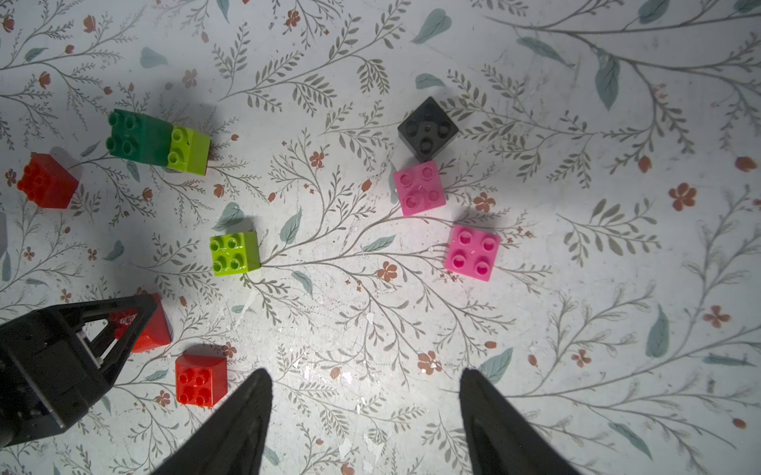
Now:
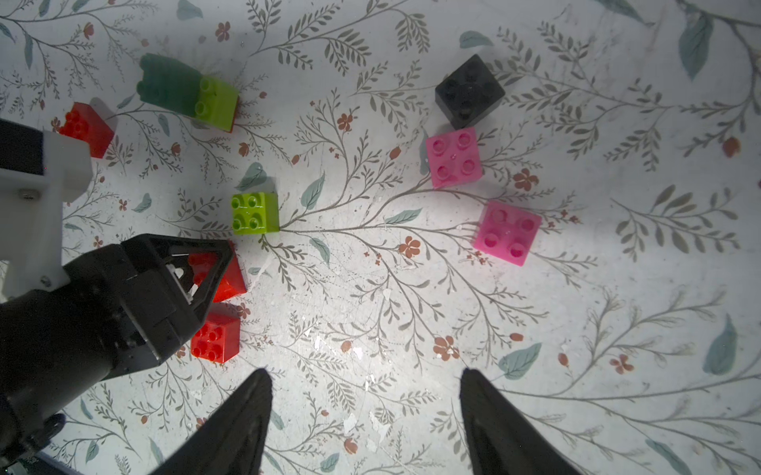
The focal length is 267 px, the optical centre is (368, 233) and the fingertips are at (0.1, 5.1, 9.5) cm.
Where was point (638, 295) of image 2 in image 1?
[588, 296]
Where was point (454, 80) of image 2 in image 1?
[413, 120]
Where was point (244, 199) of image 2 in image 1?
[223, 241]
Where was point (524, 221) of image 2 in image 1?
[486, 241]
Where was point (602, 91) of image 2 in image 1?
[539, 122]
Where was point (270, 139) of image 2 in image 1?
[245, 179]
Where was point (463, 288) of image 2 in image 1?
[439, 305]
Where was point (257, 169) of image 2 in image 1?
[233, 209]
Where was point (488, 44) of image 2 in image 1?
[441, 85]
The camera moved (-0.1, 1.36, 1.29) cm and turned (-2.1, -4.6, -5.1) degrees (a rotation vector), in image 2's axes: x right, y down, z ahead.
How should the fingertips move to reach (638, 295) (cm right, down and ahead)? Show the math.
Same point in image 1: (588, 296)
Lens distortion: small
Corrected for the turn = (588, 296) rotated by (2.1, 4.6, 5.1) degrees = (617, 311)
Disparity in x = 617 - 638 = -21 px
Pixels from centre = 617 - 368 = 249 px
Depth = (focal length × move right - pixels from centre × move ahead) / disparity = (267 × (-0.1) - 249 × 1.29) / (-21) = (-26.7 - 321.21) / (-21) = -347.91 / (-21) = 16.6 cm
Right of the camera ≈ 16.9 cm
Down from the camera ≈ 3.7 cm
From the fingertips = (right, down, depth) - fingertips = (16.9, 3.7, 16.6) - (0.1, 5.1, 9.5) = (16.8, -1.4, 7.1) cm
Is that point where the fingertips would close? no
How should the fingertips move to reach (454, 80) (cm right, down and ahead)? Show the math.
Same point in image 1: (413, 120)
Lens distortion: small
Corrected for the turn = (413, 120) rotated by (2.1, 4.6, 5.1) degrees = (447, 112)
Disparity in y = 112 - 80 = 32 px
Pixels from centre = 112 - 233 = -121 px
Depth = (focal length × move down - pixels from centre × move ahead) / disparity = (267 × 1.36 - (-121) × 1.29) / 32 = (363.12 - (-156.09)) / 32 = 519.21 / 32 = 16.2 cm
Right of the camera ≈ 5.2 cm
Down from the camera ≈ -8.7 cm
From the fingertips = (right, down, depth) - fingertips = (5.2, -8.7, 16.2) - (0.1, 5.1, 9.5) = (5.1, -13.8, 6.7) cm
Is that point where the fingertips would close? no
